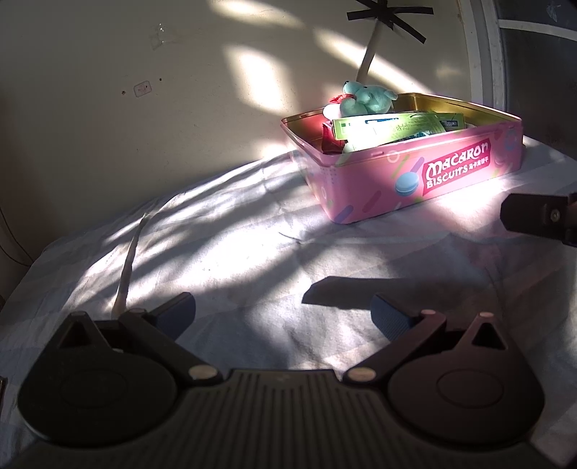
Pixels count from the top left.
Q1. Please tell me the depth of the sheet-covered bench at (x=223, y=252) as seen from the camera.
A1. Around 27.4 cm.

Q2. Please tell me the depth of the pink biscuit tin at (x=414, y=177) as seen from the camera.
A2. Around 23.6 cm.

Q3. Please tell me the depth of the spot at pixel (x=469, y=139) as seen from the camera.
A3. Around 22.0 cm.

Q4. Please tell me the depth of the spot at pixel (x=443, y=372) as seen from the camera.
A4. Around 5.3 cm.

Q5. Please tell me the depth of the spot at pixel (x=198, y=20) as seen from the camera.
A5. Around 34.8 cm.

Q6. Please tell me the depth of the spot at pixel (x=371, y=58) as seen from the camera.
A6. Around 43.5 cm.

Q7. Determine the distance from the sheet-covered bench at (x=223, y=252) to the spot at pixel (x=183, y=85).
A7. ~33.6 cm

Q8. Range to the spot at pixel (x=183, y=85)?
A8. Estimated at 41.0 cm.

